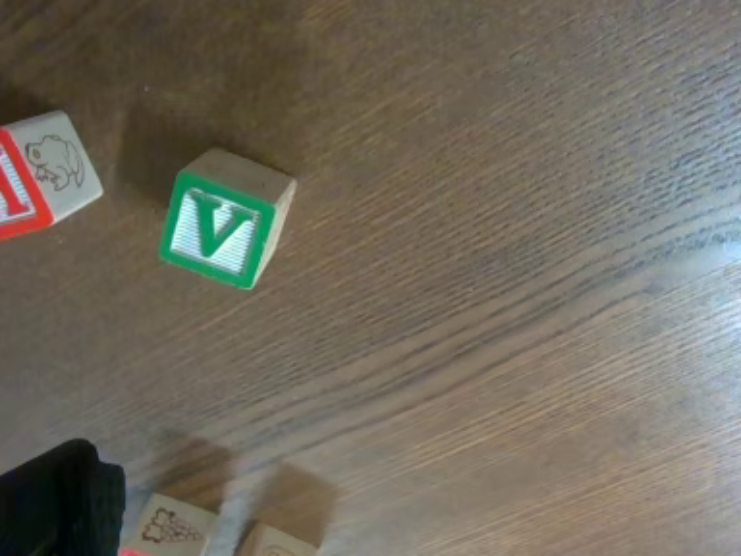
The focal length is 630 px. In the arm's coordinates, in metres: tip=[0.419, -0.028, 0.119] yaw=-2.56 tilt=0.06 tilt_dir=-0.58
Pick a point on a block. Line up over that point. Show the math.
Block: at (16, 178)
Spot straight below the gripper: (421, 218)
Offset right in the image ≈ -0.116 m
Offset up in the image ≈ 0.020 m
Image right, in the arm's axes = (cos(yaw), sin(yaw)) = (cos(-2.56), sin(-2.56)) = (-0.836, -0.549)
Image up, in the arm's axes = (-sin(yaw), cos(yaw)) = (0.549, -0.836)
Move = offset right × image right + offset up × image up = -0.116 × (-0.836, -0.549) + 0.020 × (0.549, -0.836) = (0.108, 0.047) m
New position = tip + move = (0.419, -0.028) + (0.108, 0.047) = (0.527, 0.019) m
Distance to move = √(0.108² + 0.047²) = 0.118 m
Lined up to begin with (within 0.02 m)? 0.118 ≥ 0.02, so no
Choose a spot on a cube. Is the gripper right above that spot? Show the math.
Cube: at (161, 553)
Spot straight below the gripper: (421, 218)
Offset right in the image ≈ -0.101 m
Offset up in the image ≈ -0.134 m
Image right, in the arm's axes = (cos(yaw), sin(yaw)) = (cos(-2.56), sin(-2.56)) = (-0.836, -0.549)
Image up, in the arm's axes = (-sin(yaw), cos(yaw)) = (0.549, -0.836)
Move = offset right × image right + offset up × image up = -0.101 × (-0.836, -0.549) + (-0.134) × (0.549, -0.836) = (0.011, 0.167) m
New position = tip + move = (0.419, -0.028) + (0.011, 0.167) = (0.430, 0.139) m
Distance to move = √(0.011² + 0.167²) = 0.167 m
Lined up (within 0.02 m)? 0.167 ≥ 0.02, so no
